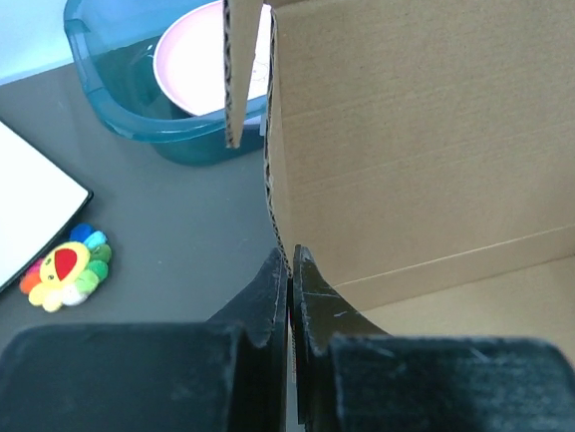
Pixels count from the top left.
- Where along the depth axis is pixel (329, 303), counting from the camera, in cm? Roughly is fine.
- 9 centimeters.
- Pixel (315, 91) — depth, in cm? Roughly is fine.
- 14 centimeters.
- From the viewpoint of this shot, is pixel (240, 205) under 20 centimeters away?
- No.
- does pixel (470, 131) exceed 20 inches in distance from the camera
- No.
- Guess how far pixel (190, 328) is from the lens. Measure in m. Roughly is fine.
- 0.03 meters.
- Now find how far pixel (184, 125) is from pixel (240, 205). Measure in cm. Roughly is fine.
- 9 centimeters.
